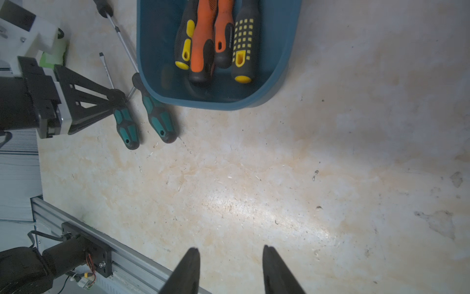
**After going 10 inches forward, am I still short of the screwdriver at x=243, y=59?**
nope

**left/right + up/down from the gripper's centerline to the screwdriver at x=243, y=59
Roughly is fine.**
0 inches to the right and 4 inches up in the gripper frame.

